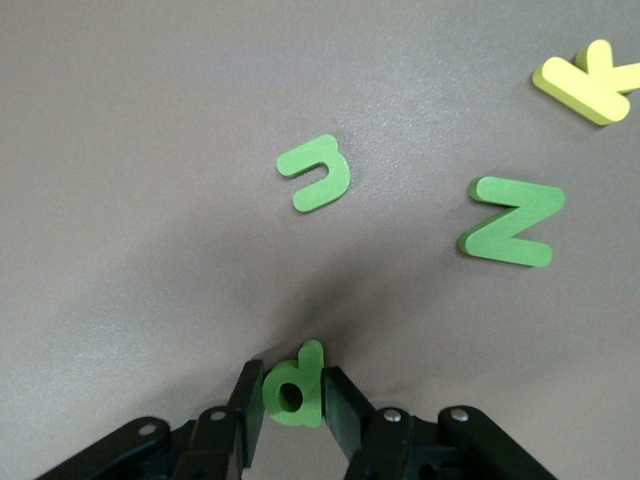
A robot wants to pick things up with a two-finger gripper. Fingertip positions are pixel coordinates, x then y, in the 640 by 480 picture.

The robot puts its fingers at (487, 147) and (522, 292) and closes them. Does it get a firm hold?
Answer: Yes

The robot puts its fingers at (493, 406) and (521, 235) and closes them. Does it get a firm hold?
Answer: No

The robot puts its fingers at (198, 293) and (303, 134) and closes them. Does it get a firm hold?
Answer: No

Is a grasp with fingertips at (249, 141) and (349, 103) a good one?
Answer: No

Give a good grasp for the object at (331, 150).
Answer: [[261, 201], [372, 147]]

